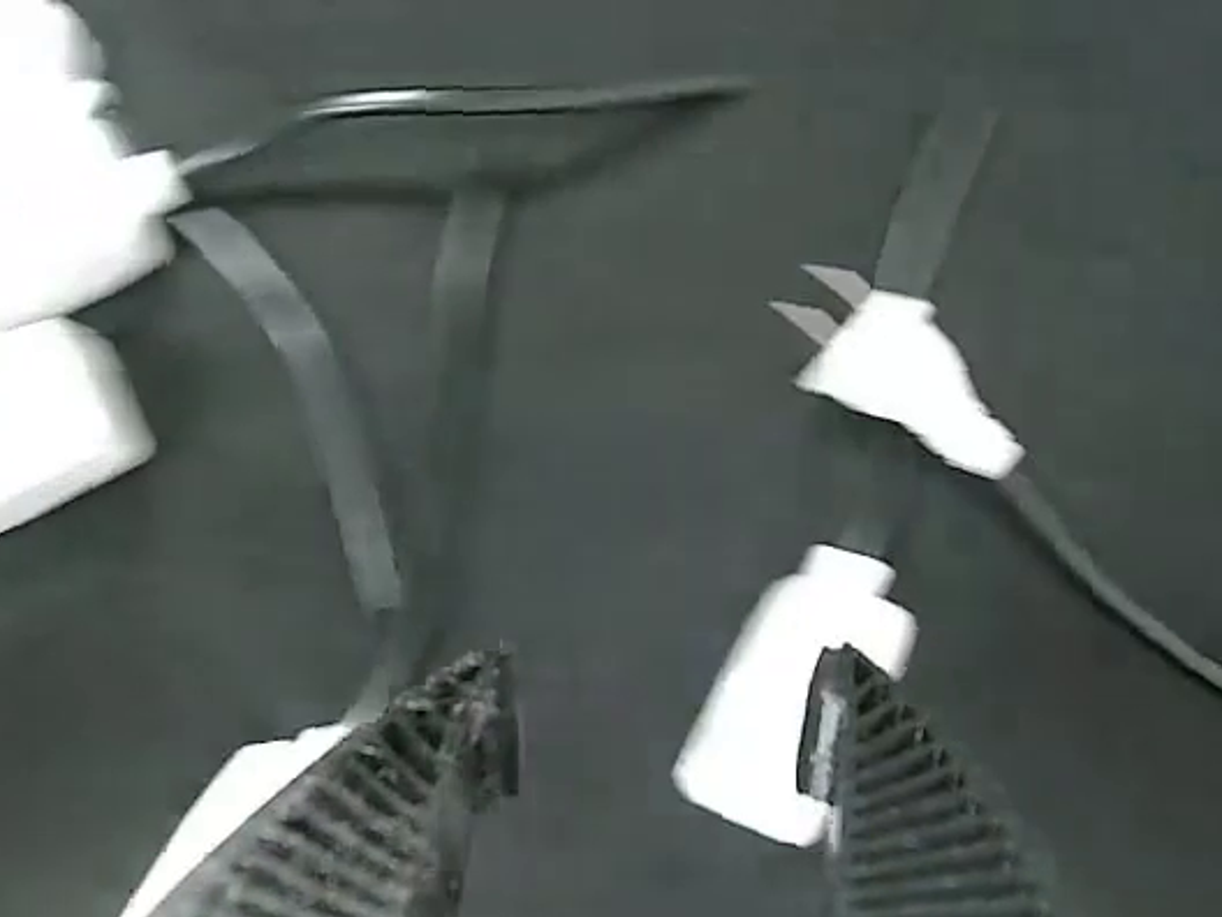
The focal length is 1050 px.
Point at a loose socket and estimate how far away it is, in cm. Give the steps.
Location: (785, 698)
Endpoints: (735, 822), (869, 557)
Size in pixels = √((869 - 735)² + (822 - 557)²) = 297 px
Real size ≈ 6.0 cm
Distance from the camera = focal length × real size / size in pixels = 1050 × 6.0 / 297 = 21.2 cm
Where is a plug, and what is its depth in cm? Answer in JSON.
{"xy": [901, 373], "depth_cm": 21.2}
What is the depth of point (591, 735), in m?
0.220
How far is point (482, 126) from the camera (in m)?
0.229
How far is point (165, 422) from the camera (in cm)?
22.4
